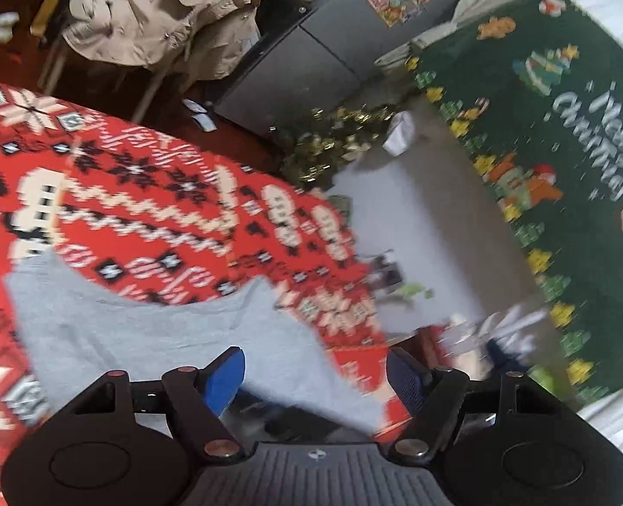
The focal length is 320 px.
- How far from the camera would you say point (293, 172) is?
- 1.505m.
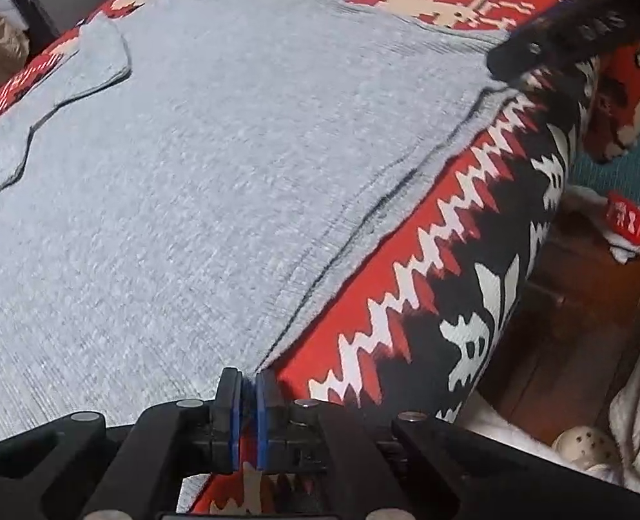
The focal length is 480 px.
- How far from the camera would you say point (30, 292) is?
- 0.226m.
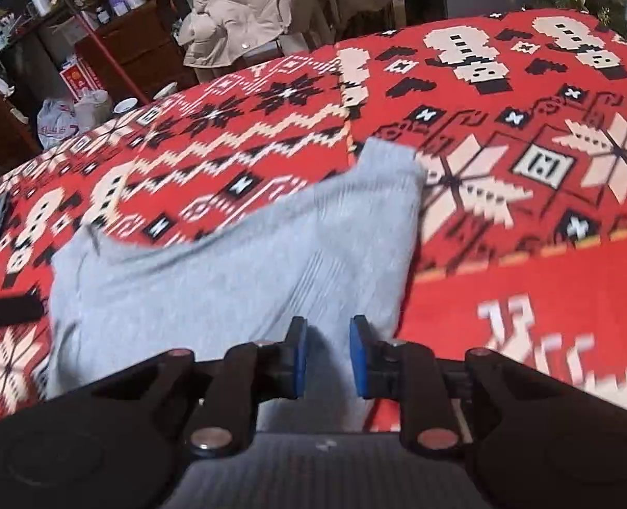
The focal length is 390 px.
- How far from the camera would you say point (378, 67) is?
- 0.334m.
